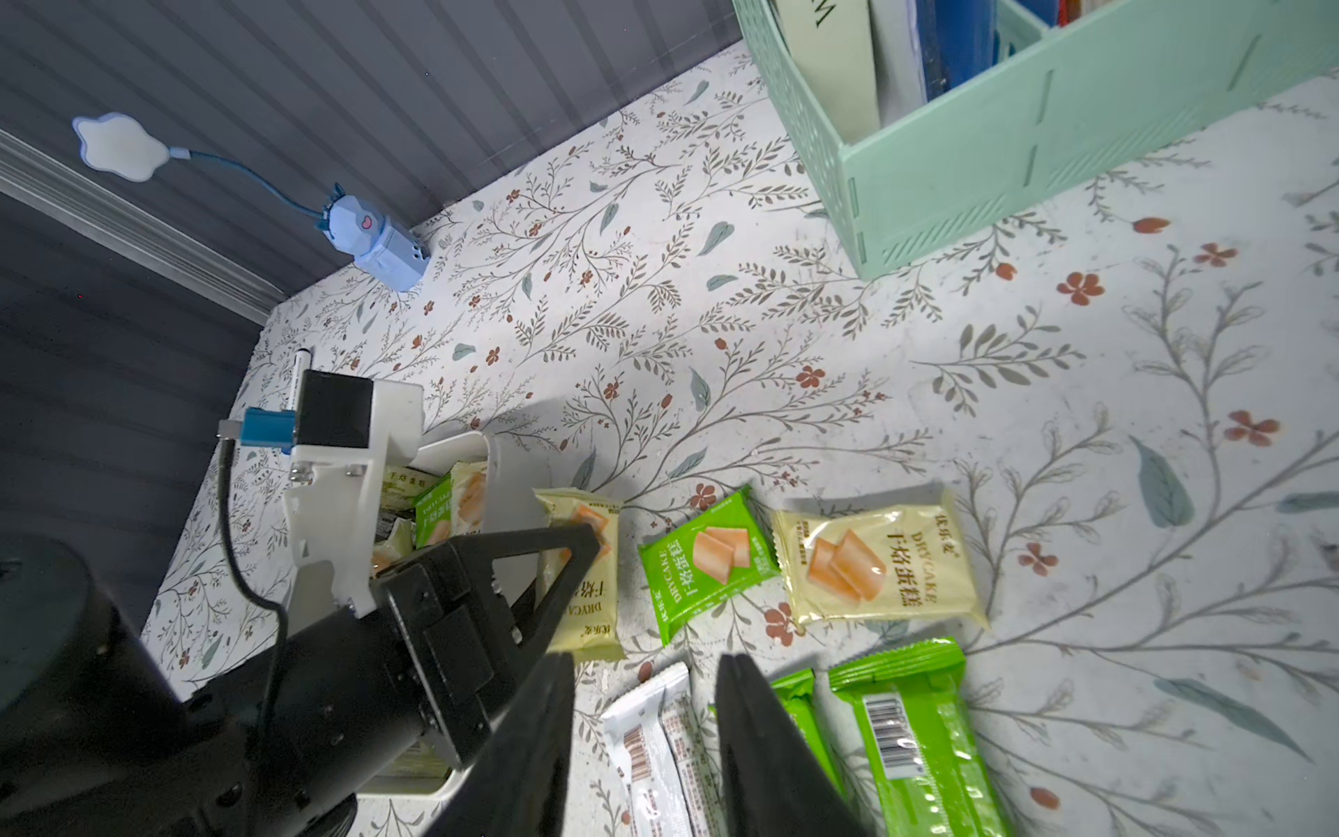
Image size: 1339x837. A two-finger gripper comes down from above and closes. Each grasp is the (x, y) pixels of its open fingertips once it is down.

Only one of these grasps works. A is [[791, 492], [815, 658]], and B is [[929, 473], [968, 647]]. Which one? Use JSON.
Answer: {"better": "A", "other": "off_balance"}

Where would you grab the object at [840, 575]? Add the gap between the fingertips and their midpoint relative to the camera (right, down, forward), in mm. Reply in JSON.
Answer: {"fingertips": [[780, 498], [801, 652]], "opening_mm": 71, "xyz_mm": [73, 76, 240]}

